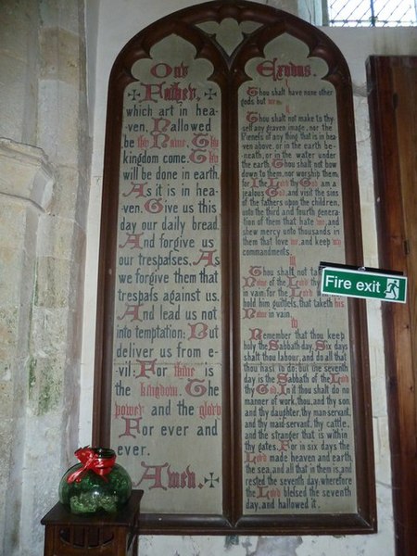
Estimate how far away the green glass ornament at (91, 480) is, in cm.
190.6
